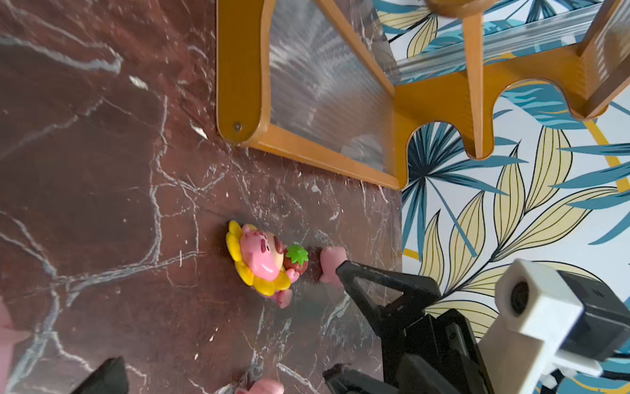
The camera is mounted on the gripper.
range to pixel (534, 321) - 187 mm
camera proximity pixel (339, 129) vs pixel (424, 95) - pixel (339, 129)
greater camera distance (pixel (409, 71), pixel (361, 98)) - pixel (409, 71)
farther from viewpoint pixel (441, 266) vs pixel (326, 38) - pixel (441, 266)
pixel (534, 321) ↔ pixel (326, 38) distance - 346 mm
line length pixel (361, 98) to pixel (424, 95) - 162 mm
